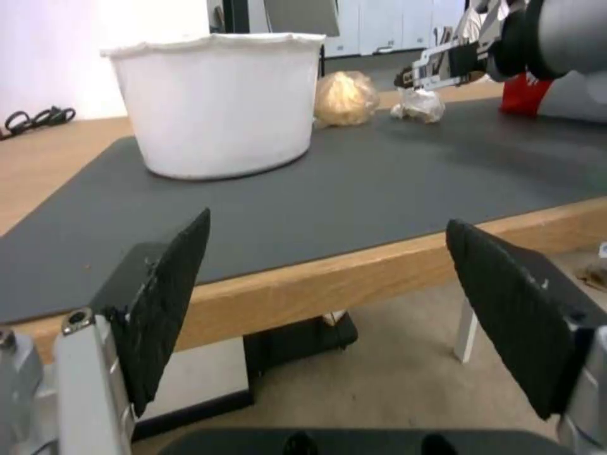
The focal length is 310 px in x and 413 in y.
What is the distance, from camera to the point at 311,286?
0.569 feet

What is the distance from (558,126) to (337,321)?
1.04m

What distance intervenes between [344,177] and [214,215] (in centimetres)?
11.9

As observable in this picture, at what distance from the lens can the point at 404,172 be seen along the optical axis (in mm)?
282

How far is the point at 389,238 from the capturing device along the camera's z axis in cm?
19.1

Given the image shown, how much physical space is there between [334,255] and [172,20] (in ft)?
2.35

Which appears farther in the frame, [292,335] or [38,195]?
[292,335]

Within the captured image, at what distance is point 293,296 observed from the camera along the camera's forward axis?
173 mm

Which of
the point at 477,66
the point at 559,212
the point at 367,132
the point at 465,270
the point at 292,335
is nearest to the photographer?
the point at 465,270

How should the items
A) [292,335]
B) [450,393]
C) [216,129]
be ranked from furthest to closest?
[292,335]
[450,393]
[216,129]

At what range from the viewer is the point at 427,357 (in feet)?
3.94

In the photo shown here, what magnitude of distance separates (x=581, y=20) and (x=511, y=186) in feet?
0.39

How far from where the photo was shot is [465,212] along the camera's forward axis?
21.2 cm

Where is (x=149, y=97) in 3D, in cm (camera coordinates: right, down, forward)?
(-13.0, -8.3, 25.6)

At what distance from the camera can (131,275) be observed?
0.286 feet

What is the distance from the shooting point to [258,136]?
278 millimetres

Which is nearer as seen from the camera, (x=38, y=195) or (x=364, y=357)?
(x=38, y=195)

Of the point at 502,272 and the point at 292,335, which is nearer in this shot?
the point at 502,272

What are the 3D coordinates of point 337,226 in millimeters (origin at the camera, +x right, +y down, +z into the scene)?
(23, -1, 206)

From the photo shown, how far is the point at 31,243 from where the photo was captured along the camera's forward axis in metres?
0.20

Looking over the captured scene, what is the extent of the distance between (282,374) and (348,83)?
0.93 meters

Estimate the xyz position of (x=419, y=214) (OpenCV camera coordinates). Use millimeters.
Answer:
(81, -8, 215)

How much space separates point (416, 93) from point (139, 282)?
45.0 centimetres
